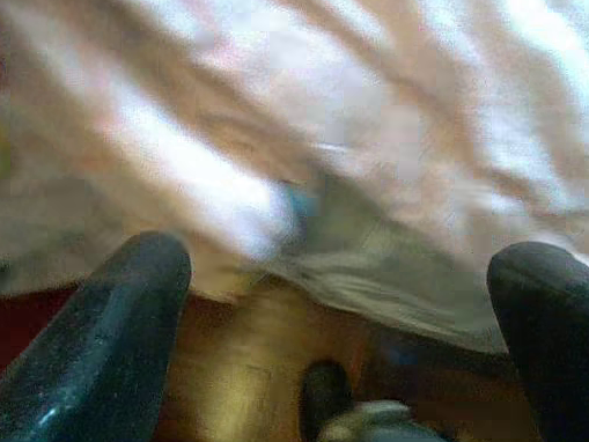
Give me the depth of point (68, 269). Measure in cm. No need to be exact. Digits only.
33

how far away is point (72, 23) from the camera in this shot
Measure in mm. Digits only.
199

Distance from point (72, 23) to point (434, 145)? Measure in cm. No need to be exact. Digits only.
17

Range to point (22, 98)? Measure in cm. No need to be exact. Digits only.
22

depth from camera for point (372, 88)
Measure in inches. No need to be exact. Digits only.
9

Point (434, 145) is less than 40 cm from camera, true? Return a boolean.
True

